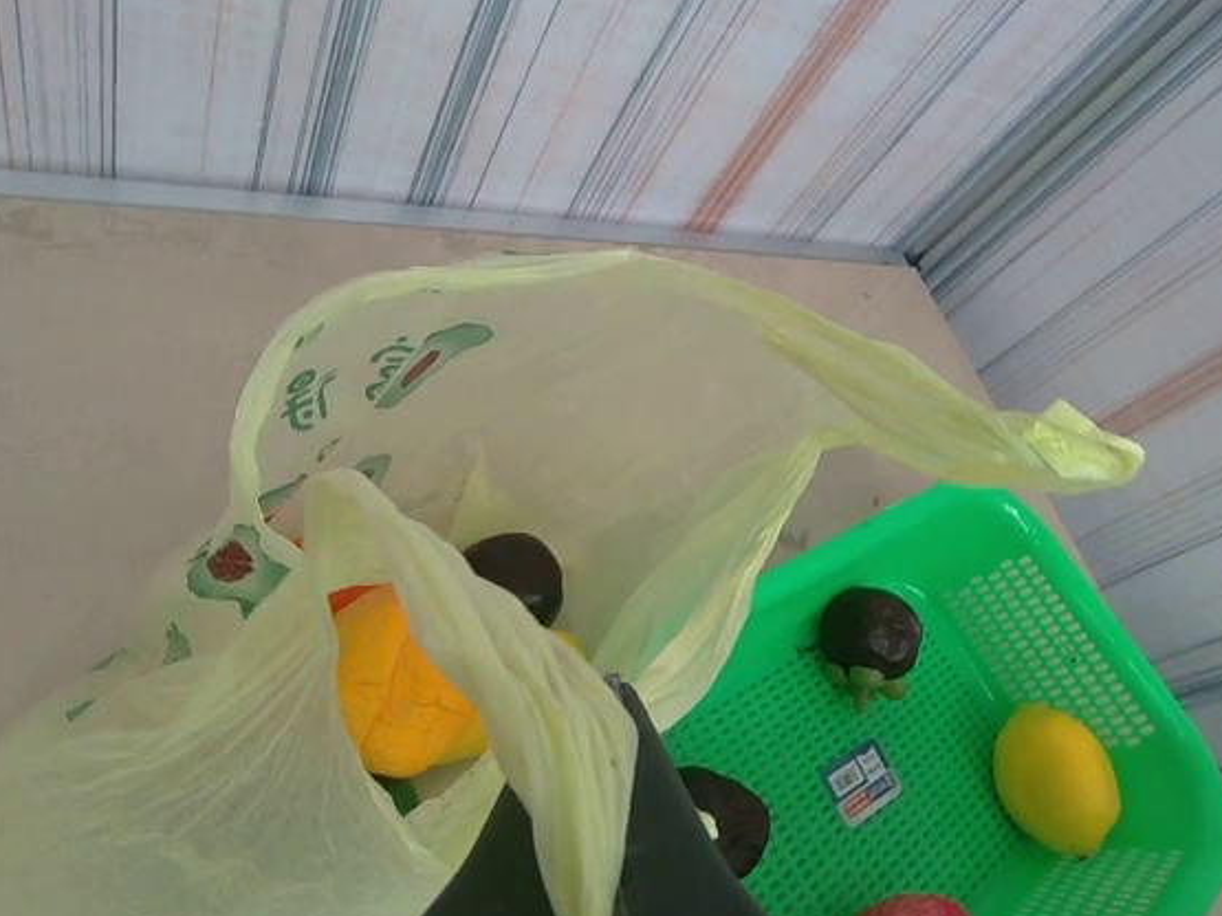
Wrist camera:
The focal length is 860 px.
the mangosteen seen at (x=873, y=633) width estimate = 6 centimetres
spatial distance the dark fruit seen at (x=514, y=558) to the bright green basket seen at (x=1018, y=628) = 38 centimetres
the bright green basket range from camera = 58 centimetres
the lemon distance from viewpoint = 52 centimetres
